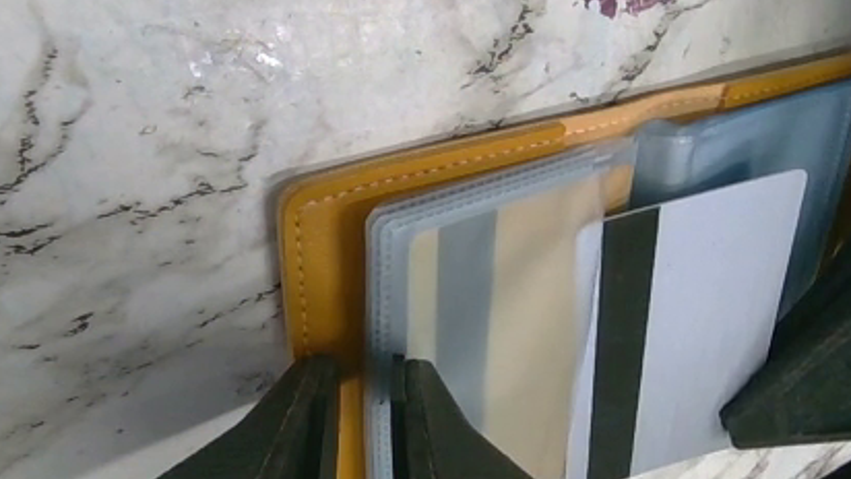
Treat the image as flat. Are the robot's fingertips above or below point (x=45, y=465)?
above

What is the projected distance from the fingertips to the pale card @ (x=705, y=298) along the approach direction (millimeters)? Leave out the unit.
32

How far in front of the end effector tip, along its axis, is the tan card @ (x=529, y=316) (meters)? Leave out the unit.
0.018

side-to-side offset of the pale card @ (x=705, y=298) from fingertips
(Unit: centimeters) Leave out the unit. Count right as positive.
+7.6

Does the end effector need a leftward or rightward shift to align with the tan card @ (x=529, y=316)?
right

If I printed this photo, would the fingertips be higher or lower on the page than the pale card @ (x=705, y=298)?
lower

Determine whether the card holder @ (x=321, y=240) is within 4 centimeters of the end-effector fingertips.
yep

